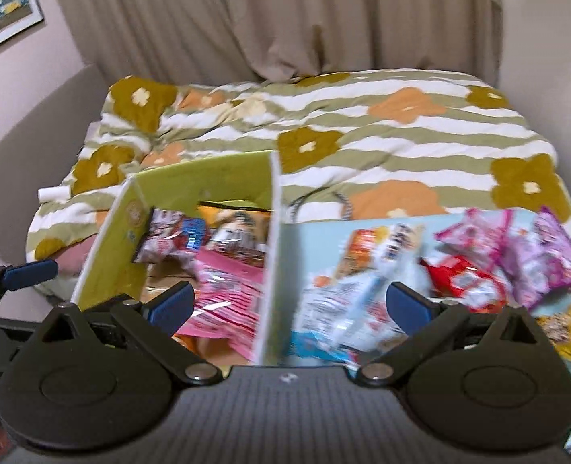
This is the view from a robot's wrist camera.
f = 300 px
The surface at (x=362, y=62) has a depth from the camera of 48 in.
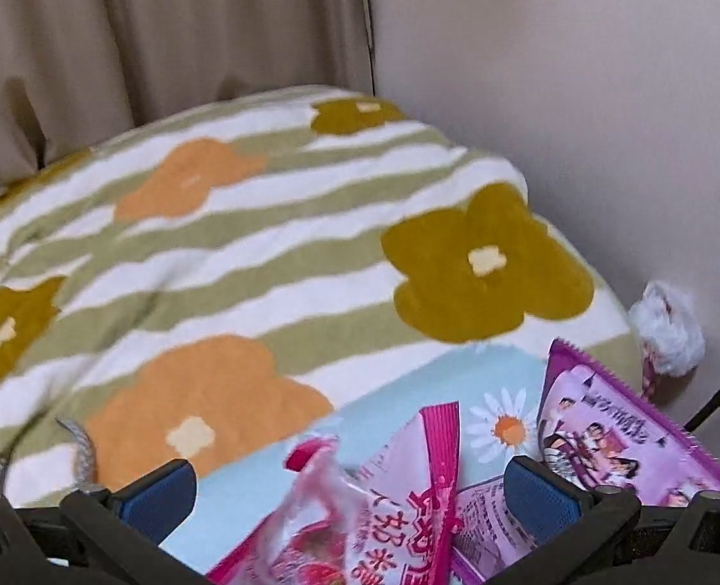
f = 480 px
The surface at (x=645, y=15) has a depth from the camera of 21 in.
